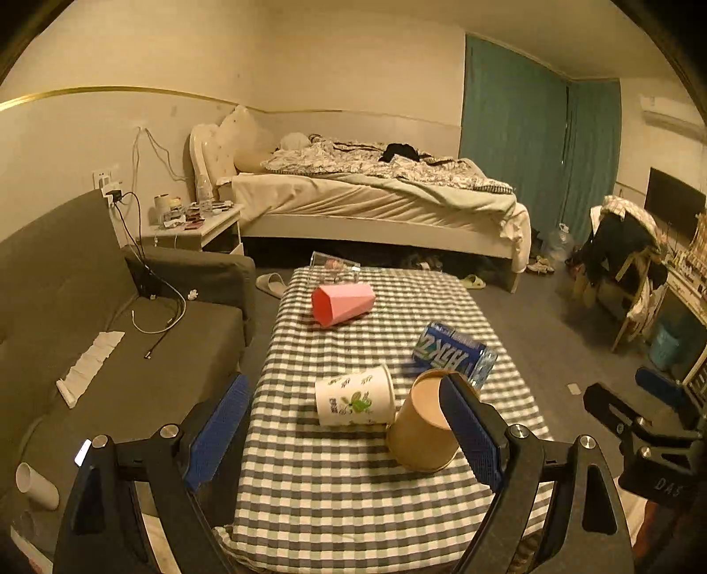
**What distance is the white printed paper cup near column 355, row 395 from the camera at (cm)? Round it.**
27 cm.

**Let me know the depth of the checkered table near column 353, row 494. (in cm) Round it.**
23 cm.

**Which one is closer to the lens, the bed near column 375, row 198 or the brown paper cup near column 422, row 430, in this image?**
The brown paper cup.

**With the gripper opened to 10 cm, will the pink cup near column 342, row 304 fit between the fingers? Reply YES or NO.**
YES.

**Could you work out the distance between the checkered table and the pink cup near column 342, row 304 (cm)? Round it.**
28 cm.

